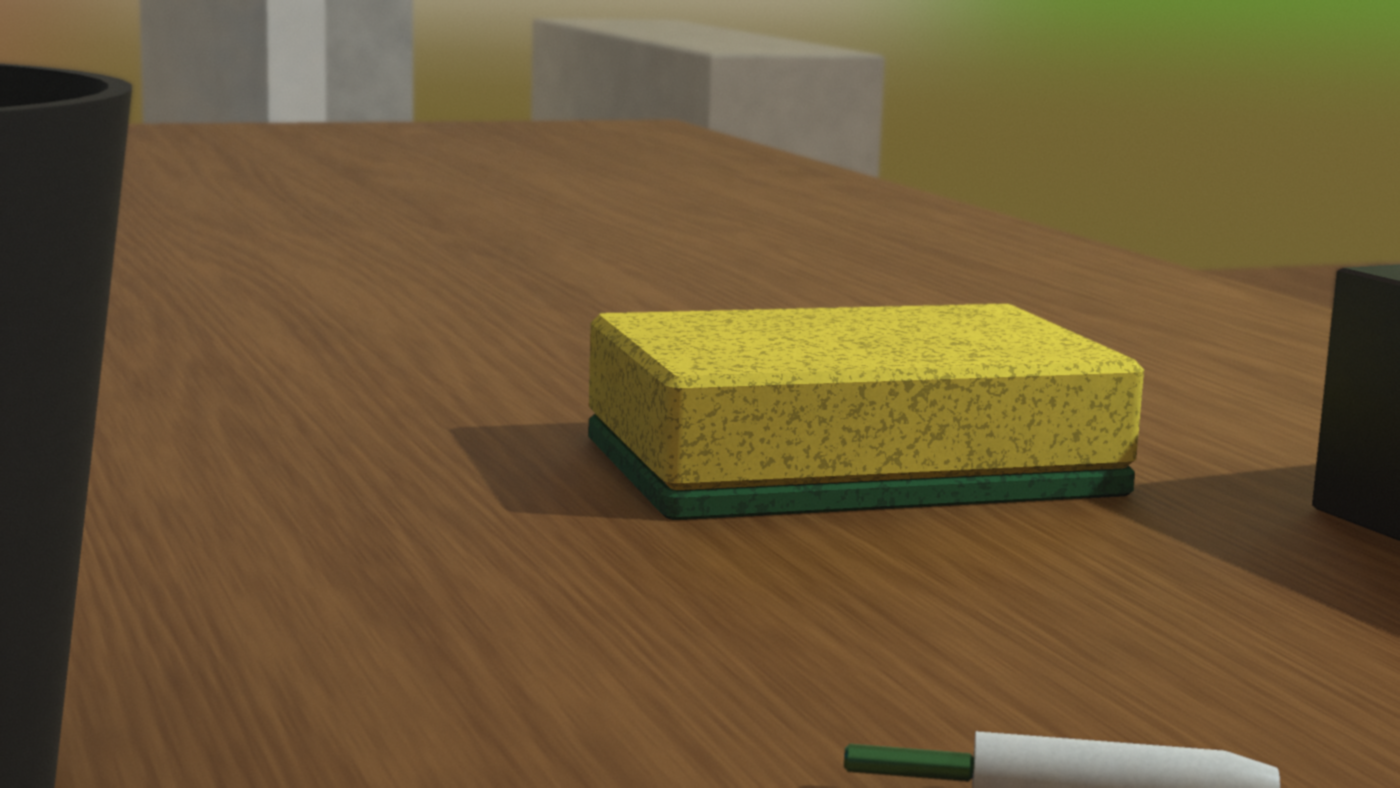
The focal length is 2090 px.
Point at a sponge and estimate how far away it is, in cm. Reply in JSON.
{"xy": [859, 409], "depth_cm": 42.4}
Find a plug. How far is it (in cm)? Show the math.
Location: (1065, 764)
Edges: (844, 759), (1250, 759)
Size in pixels = 1250 - 844 = 406 px
Physical size ≈ 5.5 cm
Depth = focal length · physical size / size in pixels = 2090 · 5.5 / 406 = 28.3 cm
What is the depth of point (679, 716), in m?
0.318
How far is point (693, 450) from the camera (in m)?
0.415
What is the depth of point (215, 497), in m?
0.424
